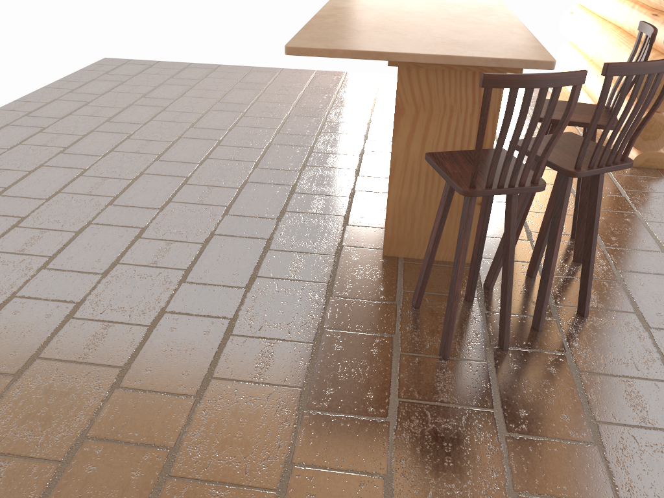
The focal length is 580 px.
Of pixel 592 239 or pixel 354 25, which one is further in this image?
pixel 354 25

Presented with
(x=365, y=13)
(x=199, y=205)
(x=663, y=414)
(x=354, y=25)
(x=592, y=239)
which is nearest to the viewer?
(x=663, y=414)

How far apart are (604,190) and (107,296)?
359 centimetres

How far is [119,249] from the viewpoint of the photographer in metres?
3.45

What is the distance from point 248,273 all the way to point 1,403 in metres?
1.35

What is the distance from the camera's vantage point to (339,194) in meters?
4.18

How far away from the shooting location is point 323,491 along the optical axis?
2.06 m

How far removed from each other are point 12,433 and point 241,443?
2.94 feet

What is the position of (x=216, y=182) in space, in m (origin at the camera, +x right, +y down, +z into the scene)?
(-0.87, -0.50, 4.31)

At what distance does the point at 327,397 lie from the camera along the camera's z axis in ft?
8.07

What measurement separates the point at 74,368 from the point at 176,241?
116 centimetres

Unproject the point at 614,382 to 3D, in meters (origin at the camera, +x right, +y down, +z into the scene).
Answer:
(1.27, 0.60, 2.58)

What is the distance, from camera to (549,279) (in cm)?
277

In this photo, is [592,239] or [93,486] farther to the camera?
[592,239]

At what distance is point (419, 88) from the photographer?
116 inches

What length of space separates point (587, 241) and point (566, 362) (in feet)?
2.00

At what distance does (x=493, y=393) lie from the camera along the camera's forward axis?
2.50 meters

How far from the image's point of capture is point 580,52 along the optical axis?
6.53 metres

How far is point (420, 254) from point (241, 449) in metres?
1.68

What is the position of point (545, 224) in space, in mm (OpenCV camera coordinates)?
(1145, -130, 3081)

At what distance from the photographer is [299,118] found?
5663 millimetres

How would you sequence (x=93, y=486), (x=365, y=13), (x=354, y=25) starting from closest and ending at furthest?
(x=93, y=486)
(x=354, y=25)
(x=365, y=13)

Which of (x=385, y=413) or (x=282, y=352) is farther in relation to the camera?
(x=282, y=352)
